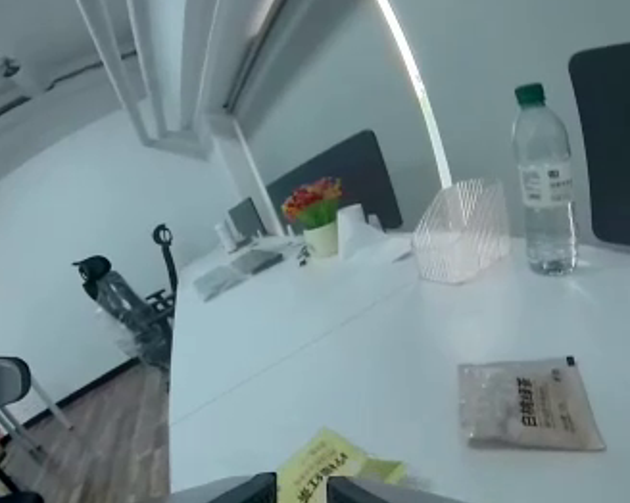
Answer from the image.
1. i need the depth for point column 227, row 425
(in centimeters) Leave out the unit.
25.6
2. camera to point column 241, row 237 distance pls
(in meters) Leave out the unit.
2.051
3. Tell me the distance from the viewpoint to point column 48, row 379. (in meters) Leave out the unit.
2.237
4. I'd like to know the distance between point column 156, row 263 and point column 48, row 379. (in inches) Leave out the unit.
70.7
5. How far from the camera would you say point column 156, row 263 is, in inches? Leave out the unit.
109.7
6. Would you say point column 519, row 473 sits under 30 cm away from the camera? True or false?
True.
